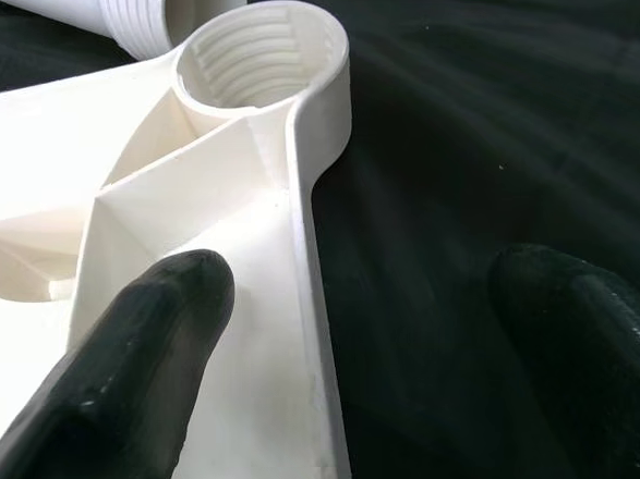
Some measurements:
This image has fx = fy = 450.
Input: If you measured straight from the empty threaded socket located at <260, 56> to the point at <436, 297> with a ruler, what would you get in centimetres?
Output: 10.0
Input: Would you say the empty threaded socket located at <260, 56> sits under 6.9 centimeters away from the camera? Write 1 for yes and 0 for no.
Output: 0
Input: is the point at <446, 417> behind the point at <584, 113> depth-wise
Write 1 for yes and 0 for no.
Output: 0
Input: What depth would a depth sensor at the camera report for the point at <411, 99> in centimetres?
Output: 16.0
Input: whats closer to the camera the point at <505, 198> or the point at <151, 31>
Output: point at <505, 198>
